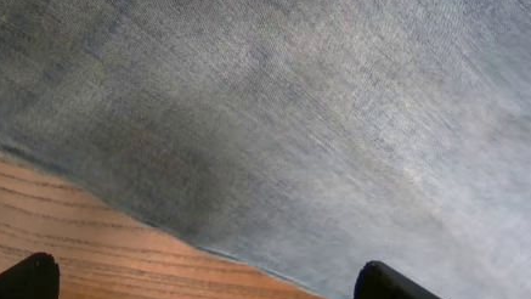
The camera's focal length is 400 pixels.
**Question:** Say whether the arm needs to shift left or right to align with the denim.
**Answer:** For the denim, it's right.

**Question:** Along the direction of approach, how far does the denim lie ahead of the tips?
**Answer:** It's 7.5 cm.

